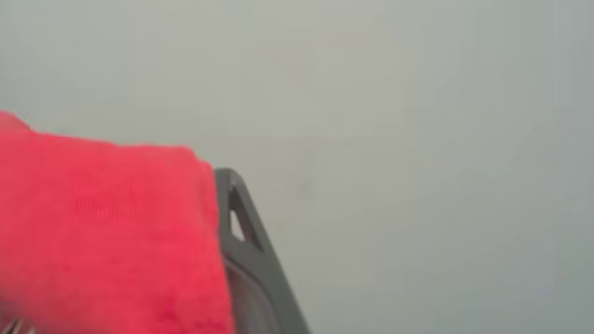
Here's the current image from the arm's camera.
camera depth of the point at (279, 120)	588 millimeters.
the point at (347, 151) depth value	592 millimeters.
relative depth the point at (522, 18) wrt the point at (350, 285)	-167 millimeters.
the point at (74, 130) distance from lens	641 millimeters.
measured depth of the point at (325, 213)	632 millimeters.
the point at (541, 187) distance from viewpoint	574 millimeters.
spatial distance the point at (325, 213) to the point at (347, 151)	94 millimeters.
